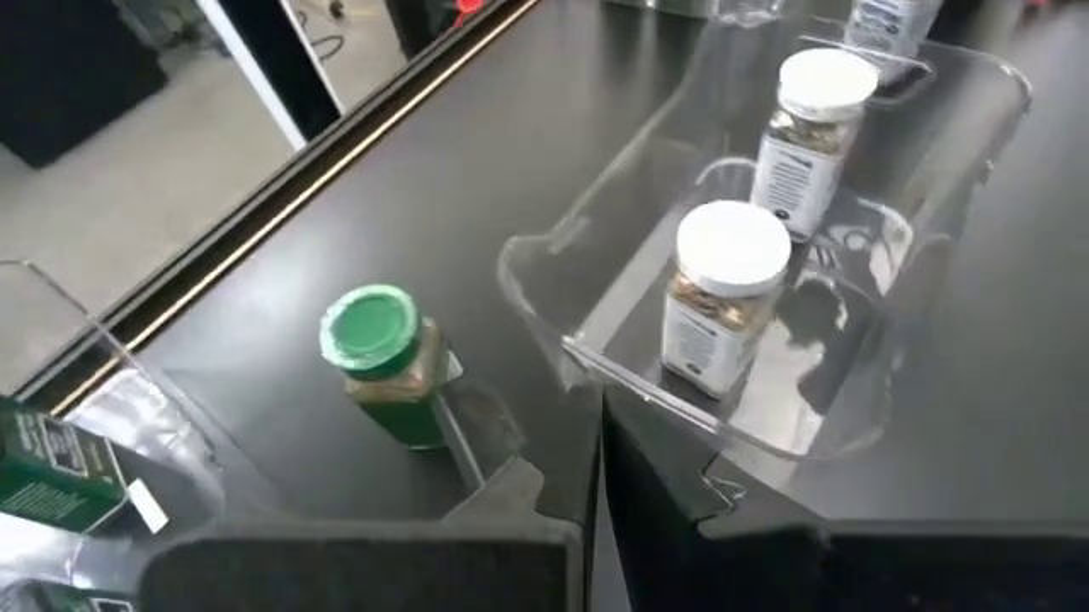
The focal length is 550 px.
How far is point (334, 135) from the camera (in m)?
0.474
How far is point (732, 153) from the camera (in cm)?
41.1
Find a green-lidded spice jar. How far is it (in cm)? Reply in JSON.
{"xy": [383, 345], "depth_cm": 23.8}
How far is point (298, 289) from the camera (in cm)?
40.7
